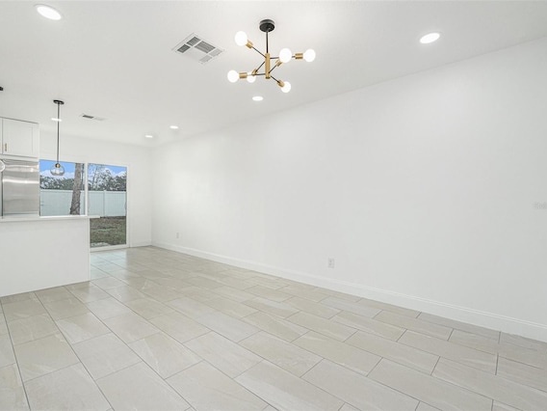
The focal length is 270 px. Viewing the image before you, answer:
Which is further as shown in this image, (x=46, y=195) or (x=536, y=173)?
(x=46, y=195)

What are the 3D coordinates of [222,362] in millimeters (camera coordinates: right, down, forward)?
(-405, 1238, 2114)

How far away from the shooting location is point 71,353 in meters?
2.14

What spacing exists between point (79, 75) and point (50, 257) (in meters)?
2.57

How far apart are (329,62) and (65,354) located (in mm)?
3731

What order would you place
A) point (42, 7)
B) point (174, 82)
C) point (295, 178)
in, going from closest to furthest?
point (42, 7) < point (174, 82) < point (295, 178)

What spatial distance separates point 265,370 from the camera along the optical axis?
2.03m

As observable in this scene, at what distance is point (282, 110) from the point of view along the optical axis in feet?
14.8

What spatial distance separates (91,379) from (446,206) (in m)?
3.64

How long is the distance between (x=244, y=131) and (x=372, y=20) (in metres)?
3.11

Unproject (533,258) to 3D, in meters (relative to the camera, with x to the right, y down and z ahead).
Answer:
(2.44, 0.50, 2.68)

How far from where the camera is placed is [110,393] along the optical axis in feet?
5.65

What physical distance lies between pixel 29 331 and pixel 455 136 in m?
4.78

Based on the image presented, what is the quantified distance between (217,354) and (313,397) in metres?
0.85

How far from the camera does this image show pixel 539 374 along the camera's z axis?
211 centimetres

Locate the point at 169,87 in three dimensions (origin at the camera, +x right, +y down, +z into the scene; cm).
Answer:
(-139, -158, 354)

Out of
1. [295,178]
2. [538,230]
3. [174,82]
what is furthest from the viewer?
[295,178]

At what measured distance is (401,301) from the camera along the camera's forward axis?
3361mm

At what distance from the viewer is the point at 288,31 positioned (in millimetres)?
2444

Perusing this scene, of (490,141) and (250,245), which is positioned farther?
(250,245)

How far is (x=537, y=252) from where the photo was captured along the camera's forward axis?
2.66 meters

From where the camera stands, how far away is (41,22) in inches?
87.5
